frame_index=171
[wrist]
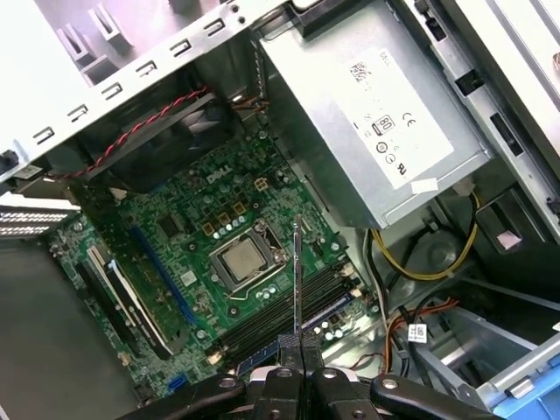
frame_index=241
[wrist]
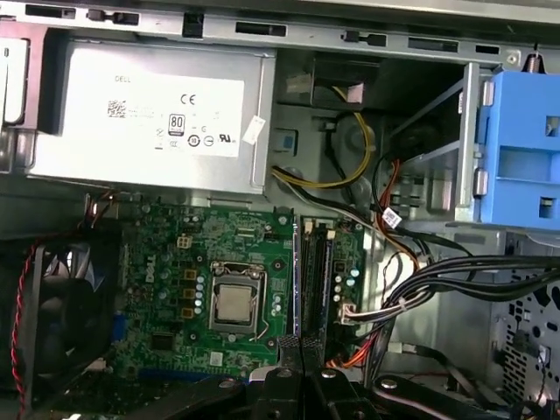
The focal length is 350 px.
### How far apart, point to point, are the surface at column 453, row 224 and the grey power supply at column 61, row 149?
22.4 cm

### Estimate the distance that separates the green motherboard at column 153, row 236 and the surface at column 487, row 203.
27.6 cm

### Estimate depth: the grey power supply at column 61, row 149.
19.2 cm

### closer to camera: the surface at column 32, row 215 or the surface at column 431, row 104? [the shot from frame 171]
the surface at column 431, row 104

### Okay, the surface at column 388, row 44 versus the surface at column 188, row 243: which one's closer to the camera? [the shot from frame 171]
the surface at column 388, row 44

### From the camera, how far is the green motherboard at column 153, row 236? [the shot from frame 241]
33.2 cm

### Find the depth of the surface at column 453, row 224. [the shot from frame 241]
19.5 cm

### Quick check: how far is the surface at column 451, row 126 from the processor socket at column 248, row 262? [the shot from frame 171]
21.1 cm

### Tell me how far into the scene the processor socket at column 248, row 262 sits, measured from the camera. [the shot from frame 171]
33.6 cm

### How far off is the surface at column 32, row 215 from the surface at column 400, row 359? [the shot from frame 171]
34.7 cm

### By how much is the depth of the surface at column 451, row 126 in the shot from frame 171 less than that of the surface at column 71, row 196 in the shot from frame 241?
5.6 cm

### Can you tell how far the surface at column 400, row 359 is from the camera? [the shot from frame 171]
32.2 cm

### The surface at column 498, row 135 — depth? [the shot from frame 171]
19.3 cm

